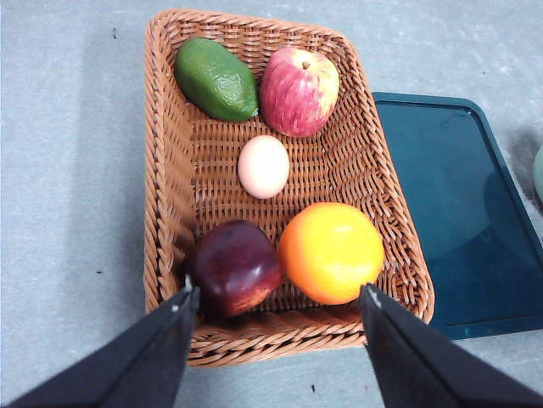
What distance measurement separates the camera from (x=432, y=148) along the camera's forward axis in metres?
0.43

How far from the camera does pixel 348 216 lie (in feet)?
0.93

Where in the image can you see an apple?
[299, 91]

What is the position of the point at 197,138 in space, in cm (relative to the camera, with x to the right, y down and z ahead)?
(-7.8, -5.9, 35.1)

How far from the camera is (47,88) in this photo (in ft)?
1.15

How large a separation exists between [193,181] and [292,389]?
183 mm

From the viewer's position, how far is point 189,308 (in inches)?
4.44

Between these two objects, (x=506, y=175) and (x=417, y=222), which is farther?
(x=506, y=175)

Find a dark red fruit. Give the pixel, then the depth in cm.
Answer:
(232, 267), 24.3 cm

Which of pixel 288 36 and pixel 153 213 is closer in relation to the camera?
pixel 153 213

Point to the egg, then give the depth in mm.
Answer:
(263, 166), 310 mm

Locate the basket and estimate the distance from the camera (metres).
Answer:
(170, 212), 0.268 metres

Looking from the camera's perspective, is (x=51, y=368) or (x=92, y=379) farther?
(x=51, y=368)

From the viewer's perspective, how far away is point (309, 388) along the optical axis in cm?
29.0

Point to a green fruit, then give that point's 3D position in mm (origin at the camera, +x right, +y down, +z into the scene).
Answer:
(215, 77), at (-56, -105, 323)

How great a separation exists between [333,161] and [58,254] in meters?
0.24

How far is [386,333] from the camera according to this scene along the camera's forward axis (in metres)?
0.10

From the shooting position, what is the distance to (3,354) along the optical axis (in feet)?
0.82

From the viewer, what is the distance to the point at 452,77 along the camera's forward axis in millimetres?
503

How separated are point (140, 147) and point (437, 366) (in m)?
0.32

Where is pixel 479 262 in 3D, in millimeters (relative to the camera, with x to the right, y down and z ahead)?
(192, 57, 378)

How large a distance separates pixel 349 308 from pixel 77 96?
0.30 m
